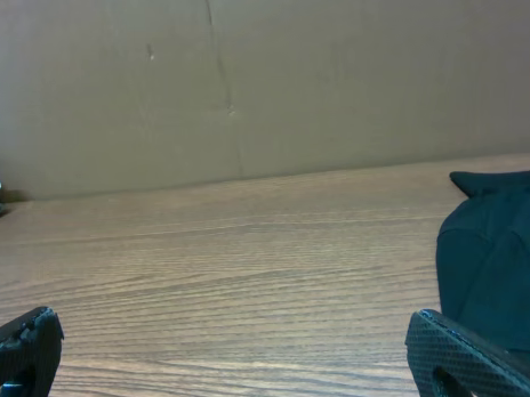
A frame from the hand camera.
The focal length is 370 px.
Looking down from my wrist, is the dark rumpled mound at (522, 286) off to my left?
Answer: no
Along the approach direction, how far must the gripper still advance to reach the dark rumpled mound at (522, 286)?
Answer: approximately 7.0 inches
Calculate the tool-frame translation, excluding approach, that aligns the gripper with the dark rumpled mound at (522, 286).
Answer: 9.6 inches to the right and 5.1 inches down
